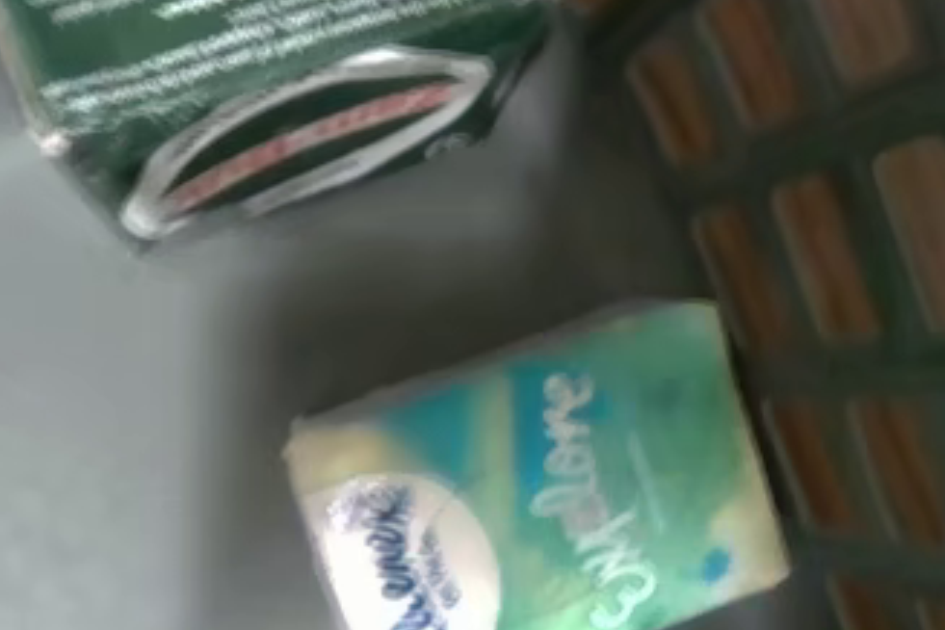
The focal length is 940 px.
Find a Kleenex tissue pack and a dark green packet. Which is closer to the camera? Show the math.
Kleenex tissue pack: pixel (538, 501), depth ≈ 14.8 cm
Dark green packet: pixel (270, 33), depth ≈ 10.5 cm
Compare the depths: 10.5 < 14.8
Answer: dark green packet
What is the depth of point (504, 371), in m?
0.151
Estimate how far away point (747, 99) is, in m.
0.149
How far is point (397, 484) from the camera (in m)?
0.144
